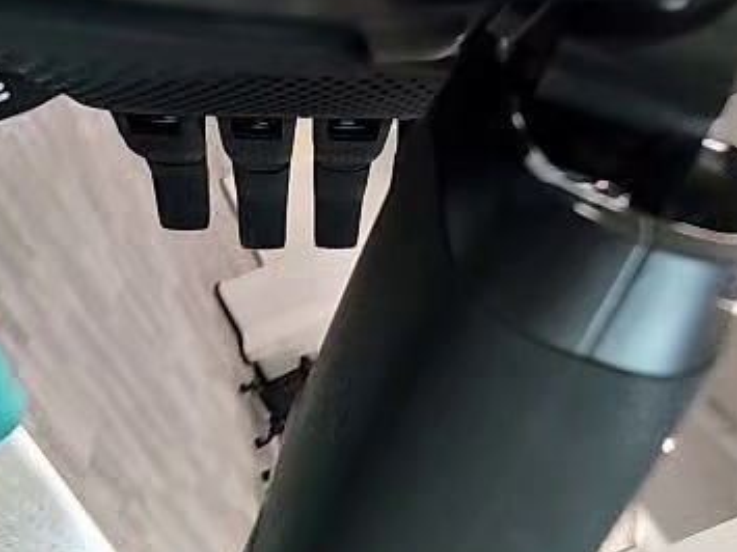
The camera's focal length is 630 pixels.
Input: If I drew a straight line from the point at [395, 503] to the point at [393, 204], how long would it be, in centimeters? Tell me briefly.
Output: The distance separating the point at [395, 503] and the point at [393, 204] is roughly 3.1 centimeters.
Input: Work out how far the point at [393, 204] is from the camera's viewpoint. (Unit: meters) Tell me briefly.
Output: The camera sees the point at [393, 204] at a depth of 0.064 meters.
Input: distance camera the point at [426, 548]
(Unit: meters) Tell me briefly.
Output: The distance between the lens and the point at [426, 548] is 0.069 meters.
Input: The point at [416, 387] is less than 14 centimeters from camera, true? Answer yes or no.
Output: yes
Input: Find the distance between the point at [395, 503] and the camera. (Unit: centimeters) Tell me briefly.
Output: The camera sees the point at [395, 503] at a depth of 6.7 centimeters.
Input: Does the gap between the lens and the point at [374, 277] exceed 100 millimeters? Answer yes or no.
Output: no
